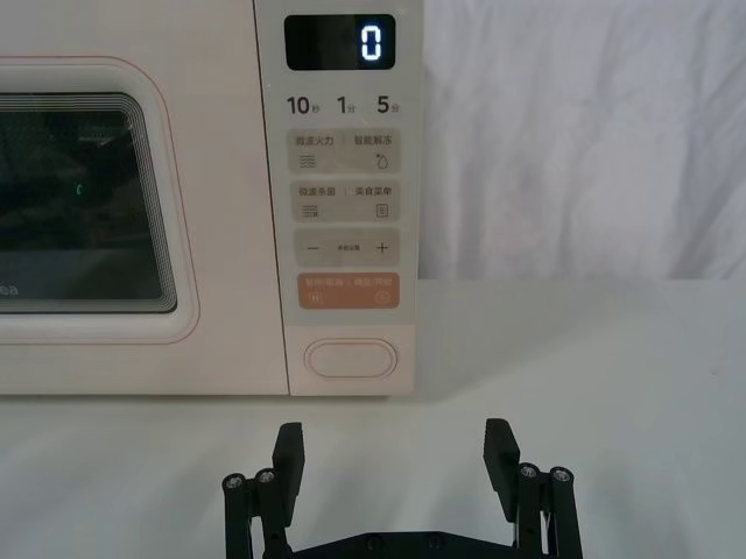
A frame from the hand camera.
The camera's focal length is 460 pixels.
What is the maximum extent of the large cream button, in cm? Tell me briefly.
I'd put the large cream button at 5.7 centimeters.

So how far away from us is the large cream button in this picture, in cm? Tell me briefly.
I'd estimate 28.5 centimeters.

